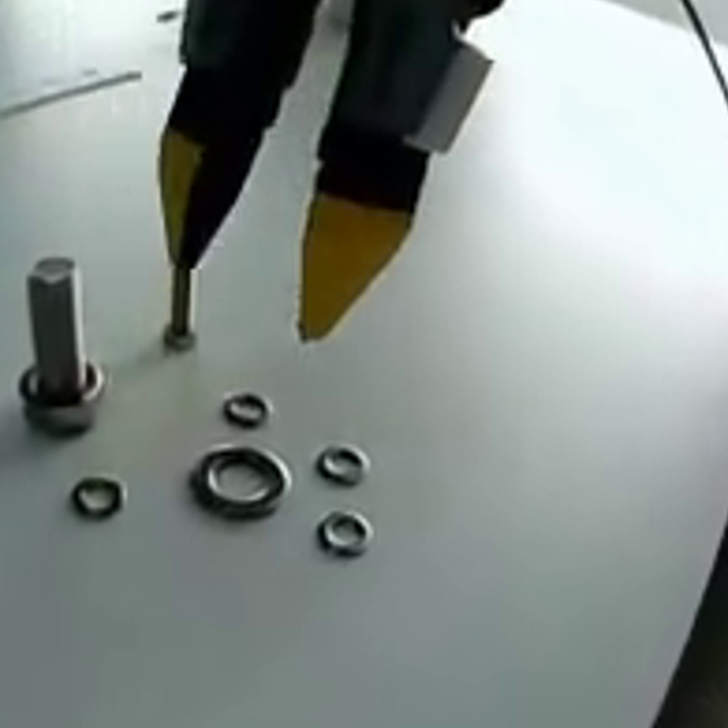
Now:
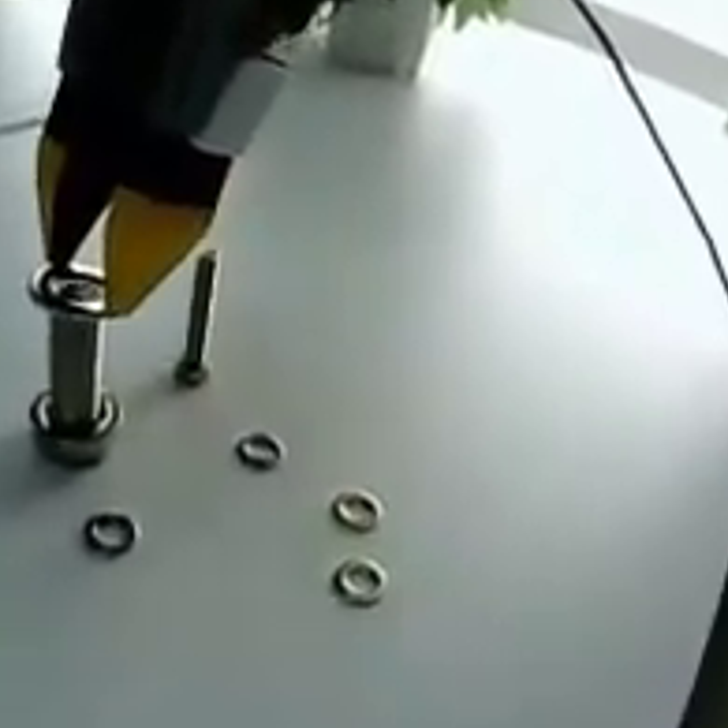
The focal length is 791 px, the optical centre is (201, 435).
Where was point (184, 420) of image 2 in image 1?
[171, 383]
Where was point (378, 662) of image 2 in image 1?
[364, 620]
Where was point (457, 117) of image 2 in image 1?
hidden
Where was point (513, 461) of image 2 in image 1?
[506, 409]
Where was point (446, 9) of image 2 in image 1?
out of view
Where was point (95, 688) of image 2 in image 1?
[81, 649]
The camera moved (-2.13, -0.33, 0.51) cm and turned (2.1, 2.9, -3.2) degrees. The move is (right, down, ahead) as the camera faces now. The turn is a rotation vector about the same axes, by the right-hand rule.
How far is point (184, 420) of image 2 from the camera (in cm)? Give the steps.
Match in image 1: (171, 383)
Lens distortion: small
With the camera's turn undone = (171, 383) rotated by (-2.1, -2.9, 3.2) degrees = (133, 409)
Parallax in x = 133 - 184 = -51 px
Pixels from centre = 133 - 201 = -68 px
Depth = (focal length * move right - pixels from centre * move ahead) / parallax = (791 * (-2.13) - (-68) * 0.51) / (-51) = (-1684.83 - (-34.68)) / (-51) = -1650.15 / (-51) = 32.4 cm
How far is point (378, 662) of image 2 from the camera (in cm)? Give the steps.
Match in image 1: (364, 620)
Lens distortion: too large to triangulate
Depth by eye: about 24.8 cm
